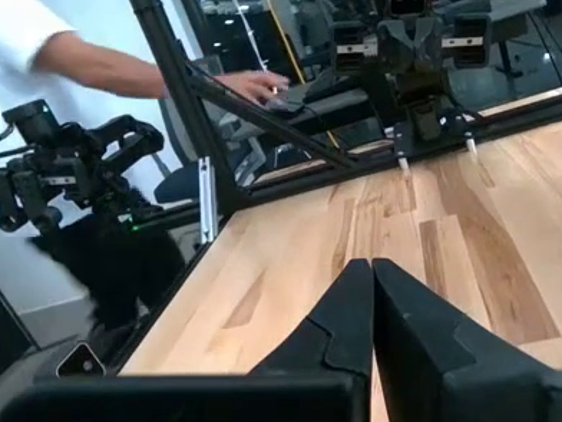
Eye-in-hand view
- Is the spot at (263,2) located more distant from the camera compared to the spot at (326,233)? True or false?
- true
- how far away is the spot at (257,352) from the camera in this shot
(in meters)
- Close to 0.428 m.
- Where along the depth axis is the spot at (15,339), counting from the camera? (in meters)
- I'd say 2.739 m.
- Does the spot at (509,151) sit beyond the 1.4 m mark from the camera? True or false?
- false
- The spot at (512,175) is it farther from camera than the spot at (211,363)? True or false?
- true
